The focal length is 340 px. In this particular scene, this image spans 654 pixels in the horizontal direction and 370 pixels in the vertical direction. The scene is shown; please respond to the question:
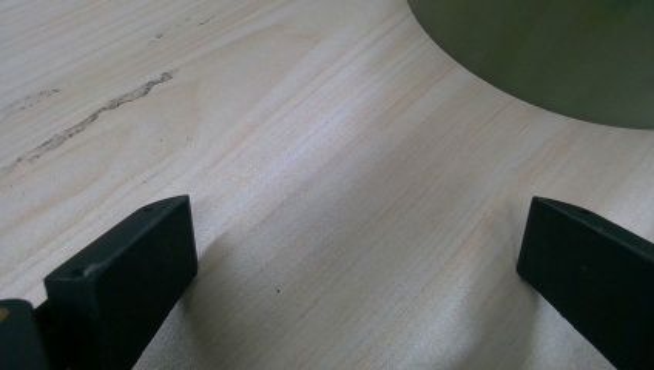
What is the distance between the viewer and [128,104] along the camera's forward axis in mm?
122

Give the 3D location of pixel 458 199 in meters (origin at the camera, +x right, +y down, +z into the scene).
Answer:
(0.042, 0.005, 0.106)

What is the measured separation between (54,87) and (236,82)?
69 millimetres

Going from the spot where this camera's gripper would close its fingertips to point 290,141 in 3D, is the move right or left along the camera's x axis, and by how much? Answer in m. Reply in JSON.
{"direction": "left", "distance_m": 0.023}

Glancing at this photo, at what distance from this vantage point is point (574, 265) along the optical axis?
0.232 ft

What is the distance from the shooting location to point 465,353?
8.6 centimetres

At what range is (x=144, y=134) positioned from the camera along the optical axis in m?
0.116

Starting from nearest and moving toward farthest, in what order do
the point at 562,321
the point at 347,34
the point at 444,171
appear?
the point at 562,321 < the point at 444,171 < the point at 347,34

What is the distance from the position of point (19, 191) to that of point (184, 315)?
0.230ft

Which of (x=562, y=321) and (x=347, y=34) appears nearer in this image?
(x=562, y=321)

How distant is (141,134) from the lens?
0.116m

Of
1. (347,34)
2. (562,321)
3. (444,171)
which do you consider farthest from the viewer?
(347,34)

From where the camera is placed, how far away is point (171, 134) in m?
0.116

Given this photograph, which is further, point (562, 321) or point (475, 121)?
point (475, 121)

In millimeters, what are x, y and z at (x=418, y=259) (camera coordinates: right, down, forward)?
(27, 22, 97)

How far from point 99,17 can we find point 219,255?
0.124 meters

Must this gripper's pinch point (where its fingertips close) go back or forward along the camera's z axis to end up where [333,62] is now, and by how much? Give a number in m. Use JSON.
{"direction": "forward", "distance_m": 0.019}

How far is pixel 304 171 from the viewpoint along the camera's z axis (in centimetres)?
11.0

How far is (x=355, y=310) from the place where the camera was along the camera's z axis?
0.091 meters

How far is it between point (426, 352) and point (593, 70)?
9.9 centimetres

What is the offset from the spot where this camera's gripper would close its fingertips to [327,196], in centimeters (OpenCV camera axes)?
(-1.0, -0.3, -0.7)

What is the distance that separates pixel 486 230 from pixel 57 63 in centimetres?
17.0

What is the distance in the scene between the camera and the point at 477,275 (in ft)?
0.312

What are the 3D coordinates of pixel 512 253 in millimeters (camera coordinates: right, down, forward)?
(55, 21, 98)

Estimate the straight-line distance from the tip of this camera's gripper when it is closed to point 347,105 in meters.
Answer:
0.037
